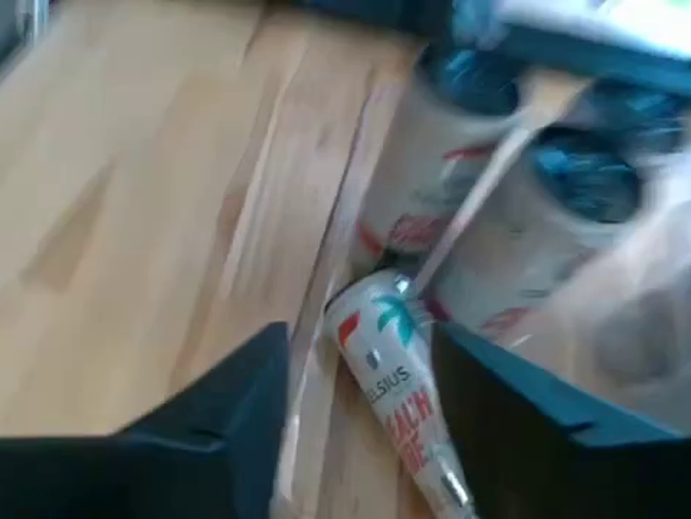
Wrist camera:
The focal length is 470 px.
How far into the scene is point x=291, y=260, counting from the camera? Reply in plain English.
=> The camera sees point x=291, y=260 at a depth of 34.1 cm.
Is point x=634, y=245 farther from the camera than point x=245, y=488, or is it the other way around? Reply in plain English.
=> Between point x=245, y=488 and point x=634, y=245, the one that lies farther from the camera is point x=634, y=245.
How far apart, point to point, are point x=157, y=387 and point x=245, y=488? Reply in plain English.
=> The straight-line distance between point x=157, y=387 and point x=245, y=488 is 23.8 cm.
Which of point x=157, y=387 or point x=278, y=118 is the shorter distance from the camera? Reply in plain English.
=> Between point x=157, y=387 and point x=278, y=118, the one closer to the camera is point x=157, y=387.
